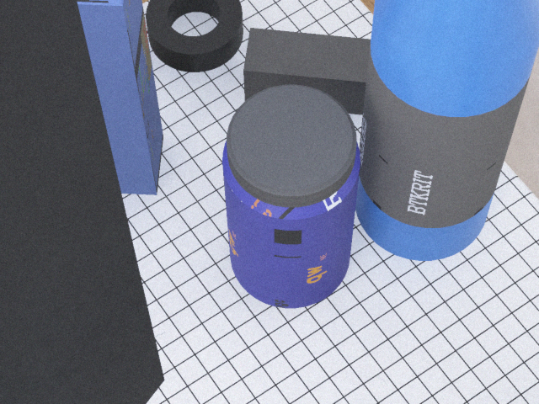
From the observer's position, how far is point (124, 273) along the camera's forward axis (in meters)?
0.42

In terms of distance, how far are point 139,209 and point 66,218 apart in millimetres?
367

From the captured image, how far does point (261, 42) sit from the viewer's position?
73.5 centimetres

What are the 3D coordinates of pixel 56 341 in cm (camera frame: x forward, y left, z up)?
(39.9, 6.7, -4.4)

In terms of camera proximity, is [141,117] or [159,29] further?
[159,29]

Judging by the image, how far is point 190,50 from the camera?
75.2 cm

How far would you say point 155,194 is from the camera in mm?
726

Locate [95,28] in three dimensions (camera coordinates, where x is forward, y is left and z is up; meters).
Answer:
(0.587, 0.080, 0.080)

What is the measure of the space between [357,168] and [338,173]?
25mm

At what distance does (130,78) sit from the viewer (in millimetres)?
622

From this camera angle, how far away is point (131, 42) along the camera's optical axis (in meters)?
0.60

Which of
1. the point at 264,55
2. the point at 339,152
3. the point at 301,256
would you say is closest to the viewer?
the point at 339,152

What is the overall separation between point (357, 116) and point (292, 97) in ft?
0.50

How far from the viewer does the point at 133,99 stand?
63.9 cm

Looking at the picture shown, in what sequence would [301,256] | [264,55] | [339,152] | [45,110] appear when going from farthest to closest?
[264,55]
[301,256]
[339,152]
[45,110]

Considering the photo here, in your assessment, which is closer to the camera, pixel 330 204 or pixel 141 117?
pixel 330 204

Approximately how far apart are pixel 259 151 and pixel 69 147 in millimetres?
259

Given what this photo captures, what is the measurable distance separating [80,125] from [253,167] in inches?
10.06

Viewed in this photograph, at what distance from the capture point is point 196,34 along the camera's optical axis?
2.560ft

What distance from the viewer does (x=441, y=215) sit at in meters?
0.66

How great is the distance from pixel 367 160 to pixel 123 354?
234 mm

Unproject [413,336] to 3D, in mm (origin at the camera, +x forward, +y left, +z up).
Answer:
(685, -78, -72)

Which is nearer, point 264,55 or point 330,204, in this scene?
point 330,204
